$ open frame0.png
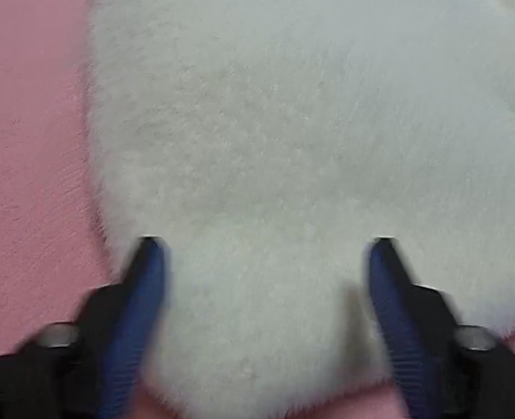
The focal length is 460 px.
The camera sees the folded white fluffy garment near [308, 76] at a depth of 149 millimeters.
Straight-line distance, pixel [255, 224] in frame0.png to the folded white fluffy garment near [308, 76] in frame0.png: 53 millimeters.
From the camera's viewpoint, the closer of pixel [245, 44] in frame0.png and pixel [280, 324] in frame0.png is pixel [280, 324] in frame0.png.
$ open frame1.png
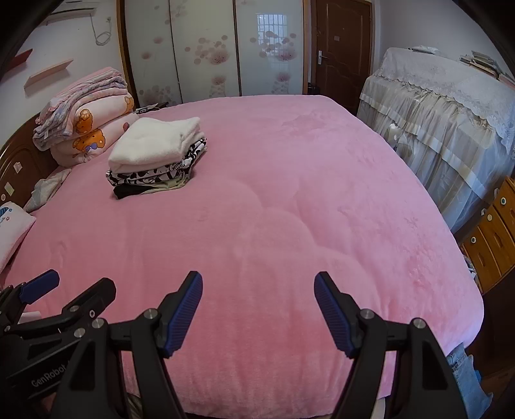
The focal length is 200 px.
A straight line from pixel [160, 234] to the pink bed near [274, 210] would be 275 millimeters long.
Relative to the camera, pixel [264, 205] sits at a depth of 474 millimeters.
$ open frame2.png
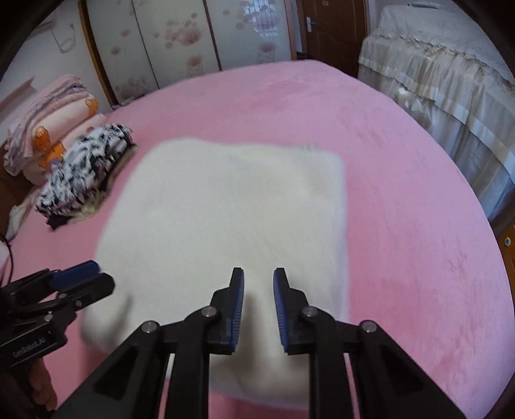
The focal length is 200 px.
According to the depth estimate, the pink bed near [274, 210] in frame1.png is 463 millimeters from the camera.
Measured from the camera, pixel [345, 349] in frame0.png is 129 millimeters away.
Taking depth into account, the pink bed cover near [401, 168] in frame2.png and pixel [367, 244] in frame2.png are 172 millimeters apart.
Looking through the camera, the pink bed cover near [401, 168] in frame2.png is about 250 millimeters away.
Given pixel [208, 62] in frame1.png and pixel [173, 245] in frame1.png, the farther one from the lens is pixel [208, 62] in frame1.png.
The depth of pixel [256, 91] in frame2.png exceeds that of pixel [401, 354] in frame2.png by 521 millimeters.
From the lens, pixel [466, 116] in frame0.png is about 171 millimeters away.
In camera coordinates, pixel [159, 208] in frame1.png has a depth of 481 millimeters.
